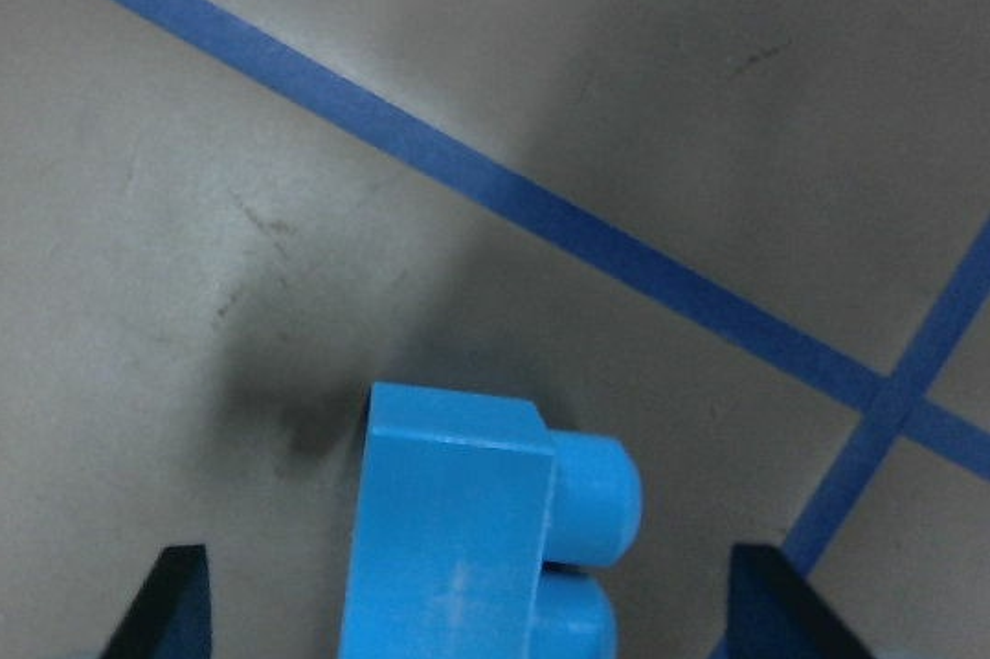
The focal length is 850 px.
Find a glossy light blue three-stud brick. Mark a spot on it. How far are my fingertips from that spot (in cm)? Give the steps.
Where the fingertips would meet: pixel (474, 558), depth ~ 16.0 cm
Glossy light blue three-stud brick: pixel (483, 502), depth ~ 16.7 cm
Ahead = object depth - fingertip depth = 16.7 - 16.0 = 0.7 cm
Right of the fingertips ~ 0.2 cm
Down from the fingertips ~ -0.9 cm
Straight-line distance = sqrt(ahead**2 + right**2 + down**2) = sqrt(0.7**2 + 0.2**2 + (-0.9)**2) = 1.2 cm
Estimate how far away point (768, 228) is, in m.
0.190
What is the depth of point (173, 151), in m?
0.185
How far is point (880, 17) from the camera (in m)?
0.184
